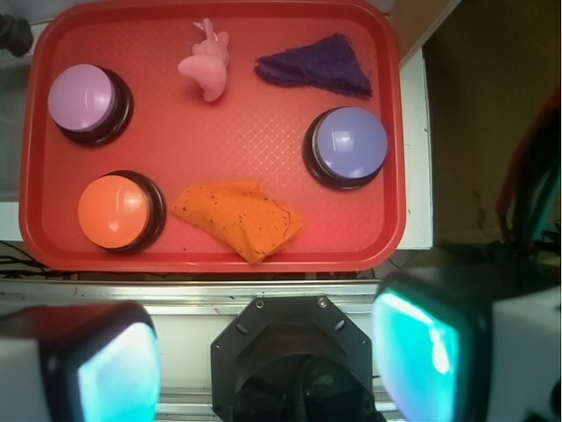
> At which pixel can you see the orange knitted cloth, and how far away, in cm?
(240,218), 27 centimeters
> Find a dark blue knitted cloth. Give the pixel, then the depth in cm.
(318,65), 30 centimeters
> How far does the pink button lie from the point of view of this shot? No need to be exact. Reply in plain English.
About 28 centimeters.
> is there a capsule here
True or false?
false
